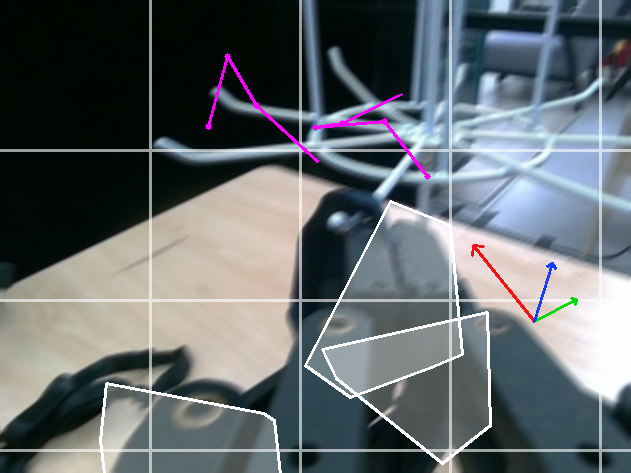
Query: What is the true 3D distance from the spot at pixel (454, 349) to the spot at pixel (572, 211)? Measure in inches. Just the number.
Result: 74
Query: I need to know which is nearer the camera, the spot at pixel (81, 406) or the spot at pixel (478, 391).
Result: spot at pixel (478, 391)
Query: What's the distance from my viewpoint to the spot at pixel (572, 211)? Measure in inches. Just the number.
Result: 65
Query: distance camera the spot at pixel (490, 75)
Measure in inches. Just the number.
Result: 135
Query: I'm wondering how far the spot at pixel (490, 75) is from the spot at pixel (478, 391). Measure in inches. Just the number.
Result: 153
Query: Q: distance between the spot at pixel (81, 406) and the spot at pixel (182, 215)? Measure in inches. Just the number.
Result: 12
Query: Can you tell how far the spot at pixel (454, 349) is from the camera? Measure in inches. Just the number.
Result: 3
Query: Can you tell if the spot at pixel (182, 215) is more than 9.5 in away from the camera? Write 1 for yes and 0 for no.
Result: 1
